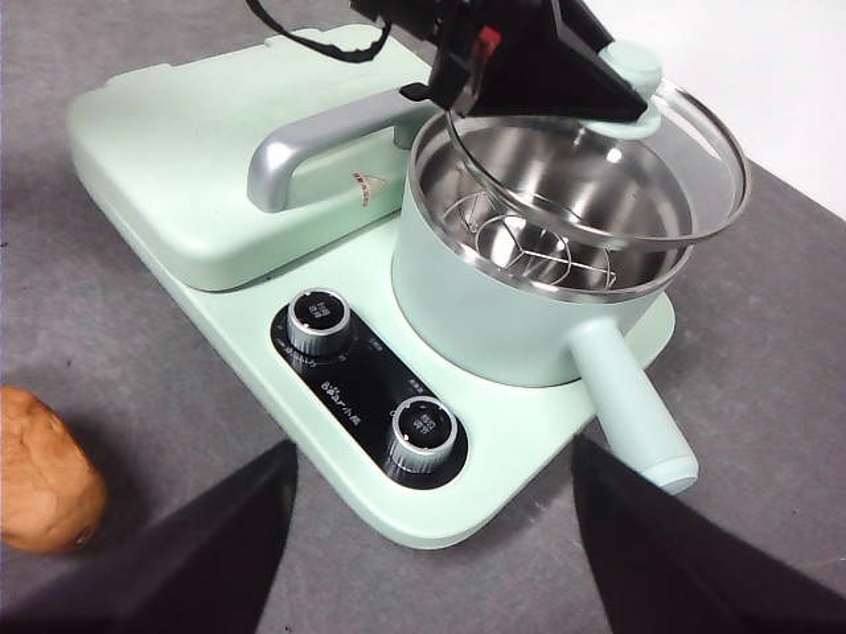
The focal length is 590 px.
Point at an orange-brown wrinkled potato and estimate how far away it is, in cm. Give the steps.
Pixel: (54, 489)
Opposite edges: (53, 412), (53, 551)
Size in pixels = 551 - 412 = 139 px
Physical size ≈ 6.4 cm
Depth = focal length × physical size / size in pixels = 590 × 6.4 / 139 = 27.2 cm
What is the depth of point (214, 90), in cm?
39.5
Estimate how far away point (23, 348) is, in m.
0.353
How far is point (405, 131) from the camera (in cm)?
38.1
